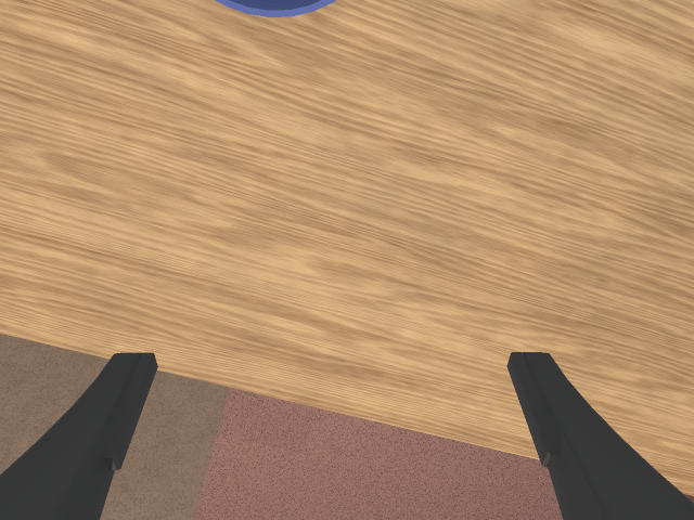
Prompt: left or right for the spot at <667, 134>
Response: right

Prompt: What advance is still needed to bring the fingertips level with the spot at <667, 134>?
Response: 21.6 cm

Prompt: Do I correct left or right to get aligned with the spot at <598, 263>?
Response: right

